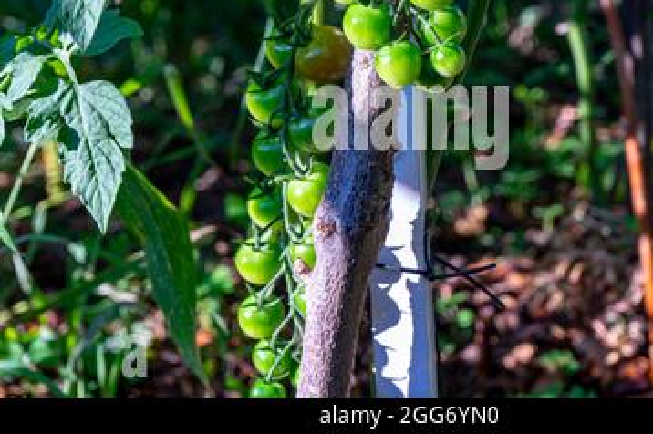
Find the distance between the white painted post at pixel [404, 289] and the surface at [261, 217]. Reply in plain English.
Roughly 3.4 inches in a straight line.
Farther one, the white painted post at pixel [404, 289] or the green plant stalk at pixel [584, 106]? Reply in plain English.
the green plant stalk
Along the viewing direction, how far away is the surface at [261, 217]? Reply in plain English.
32.3 inches.
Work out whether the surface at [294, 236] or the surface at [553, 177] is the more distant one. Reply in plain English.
It would be the surface at [553, 177].
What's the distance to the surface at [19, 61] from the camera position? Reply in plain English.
Approximately 30.1 inches.
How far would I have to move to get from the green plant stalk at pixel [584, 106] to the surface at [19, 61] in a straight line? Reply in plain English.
Roughly 22.8 inches in a straight line.
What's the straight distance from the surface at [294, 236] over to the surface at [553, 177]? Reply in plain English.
I get 23.3 inches.
